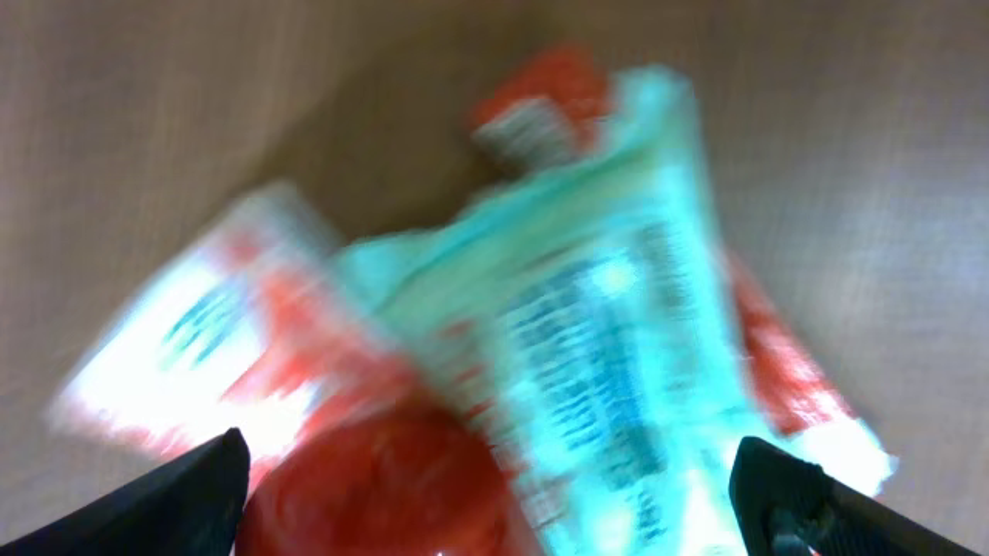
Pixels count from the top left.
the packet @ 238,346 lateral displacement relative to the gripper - Left 0.070 meters.
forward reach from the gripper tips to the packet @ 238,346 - 0.046 meters.
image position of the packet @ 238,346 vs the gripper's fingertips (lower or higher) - Higher.
